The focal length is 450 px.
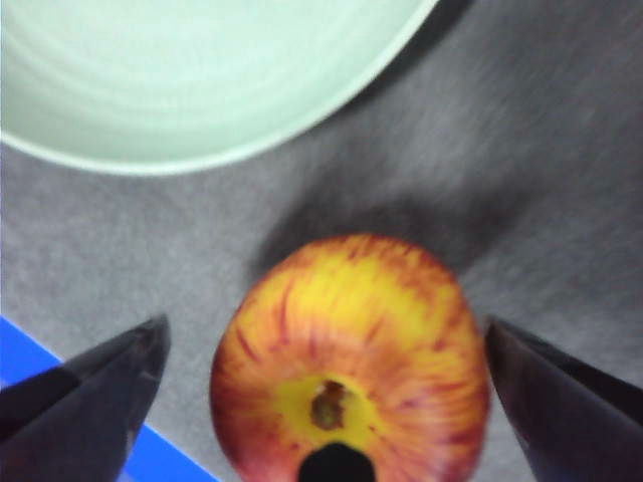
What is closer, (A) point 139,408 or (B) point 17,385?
(B) point 17,385

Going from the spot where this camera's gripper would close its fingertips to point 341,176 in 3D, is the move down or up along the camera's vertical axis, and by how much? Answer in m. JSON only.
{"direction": "up", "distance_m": 0.047}

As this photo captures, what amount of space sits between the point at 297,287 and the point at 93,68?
4.29 inches

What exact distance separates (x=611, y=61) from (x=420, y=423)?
11.8 centimetres

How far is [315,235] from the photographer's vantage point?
0.518ft

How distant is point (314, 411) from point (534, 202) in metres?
0.10

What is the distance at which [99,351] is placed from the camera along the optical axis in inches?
4.07

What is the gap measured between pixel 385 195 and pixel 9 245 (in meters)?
0.14

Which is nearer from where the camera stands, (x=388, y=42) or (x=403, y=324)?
(x=403, y=324)

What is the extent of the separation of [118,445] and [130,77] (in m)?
0.11

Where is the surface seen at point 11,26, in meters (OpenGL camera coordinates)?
(-0.106, 0.071, -0.150)

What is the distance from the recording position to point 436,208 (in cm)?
15.0

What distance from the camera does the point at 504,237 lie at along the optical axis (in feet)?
0.49

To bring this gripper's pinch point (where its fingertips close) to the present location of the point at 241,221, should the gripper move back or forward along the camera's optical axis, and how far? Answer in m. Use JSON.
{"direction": "forward", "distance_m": 0.026}

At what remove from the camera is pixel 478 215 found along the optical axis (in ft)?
0.49

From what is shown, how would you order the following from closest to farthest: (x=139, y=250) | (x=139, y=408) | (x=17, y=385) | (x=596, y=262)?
(x=17, y=385)
(x=139, y=408)
(x=596, y=262)
(x=139, y=250)

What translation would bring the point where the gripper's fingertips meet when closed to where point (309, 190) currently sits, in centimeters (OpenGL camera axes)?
(-0.7, 4.3, -2.1)

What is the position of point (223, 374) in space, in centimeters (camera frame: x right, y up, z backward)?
(-2.6, -3.3, -11.0)

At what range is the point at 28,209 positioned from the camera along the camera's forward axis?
0.17 m

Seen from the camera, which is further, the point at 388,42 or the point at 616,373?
the point at 616,373

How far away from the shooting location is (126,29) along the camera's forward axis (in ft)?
0.49

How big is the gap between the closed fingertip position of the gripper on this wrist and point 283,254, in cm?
3.8

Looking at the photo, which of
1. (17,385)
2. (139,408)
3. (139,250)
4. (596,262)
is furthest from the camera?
(139,250)

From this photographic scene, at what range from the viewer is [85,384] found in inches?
3.58

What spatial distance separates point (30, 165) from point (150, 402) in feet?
0.35

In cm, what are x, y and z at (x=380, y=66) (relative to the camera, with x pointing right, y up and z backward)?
(1.3, 4.5, -11.8)

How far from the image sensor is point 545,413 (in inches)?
4.11
